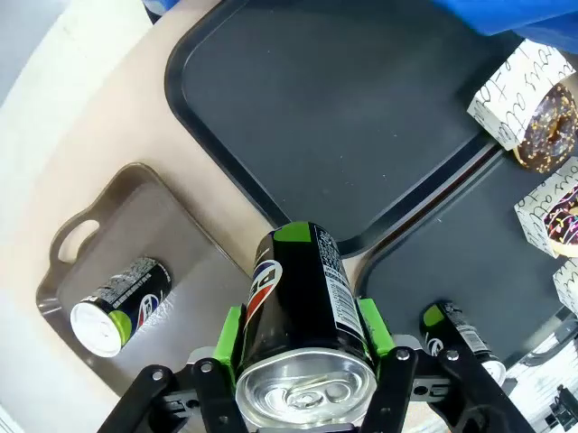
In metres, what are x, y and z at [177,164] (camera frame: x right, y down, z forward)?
(-0.114, -0.066, 0.298)

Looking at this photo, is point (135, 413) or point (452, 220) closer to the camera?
point (135, 413)

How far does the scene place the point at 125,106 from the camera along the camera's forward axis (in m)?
0.281

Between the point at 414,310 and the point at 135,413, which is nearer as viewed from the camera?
the point at 135,413

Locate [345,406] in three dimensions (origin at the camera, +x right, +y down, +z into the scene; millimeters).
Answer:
(18, 61, 102)

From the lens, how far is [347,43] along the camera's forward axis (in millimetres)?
256

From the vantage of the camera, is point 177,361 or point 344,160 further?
point 177,361

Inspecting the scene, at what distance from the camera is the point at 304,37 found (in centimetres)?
25.6

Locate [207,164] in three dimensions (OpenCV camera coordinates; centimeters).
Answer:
(-8.4, -6.5, 29.7)

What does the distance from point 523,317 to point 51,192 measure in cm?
60.0

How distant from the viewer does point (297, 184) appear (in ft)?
0.974

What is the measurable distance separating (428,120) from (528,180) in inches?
5.29

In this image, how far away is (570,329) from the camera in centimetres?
50.2

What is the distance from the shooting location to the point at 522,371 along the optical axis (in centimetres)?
54.9

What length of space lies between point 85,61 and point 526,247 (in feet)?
1.735

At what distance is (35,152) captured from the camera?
296 mm

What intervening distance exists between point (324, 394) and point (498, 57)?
0.334 meters

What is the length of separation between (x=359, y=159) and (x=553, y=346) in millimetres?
635

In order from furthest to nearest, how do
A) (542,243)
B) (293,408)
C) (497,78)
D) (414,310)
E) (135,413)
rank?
(414,310) → (542,243) → (497,78) → (293,408) → (135,413)

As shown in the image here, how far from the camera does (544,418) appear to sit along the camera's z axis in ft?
2.023

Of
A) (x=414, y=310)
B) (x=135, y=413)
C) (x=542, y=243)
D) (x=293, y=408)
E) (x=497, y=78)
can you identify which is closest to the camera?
(x=135, y=413)

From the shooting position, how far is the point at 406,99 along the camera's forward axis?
0.269 meters

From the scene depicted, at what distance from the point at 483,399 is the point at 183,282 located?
31.1 centimetres
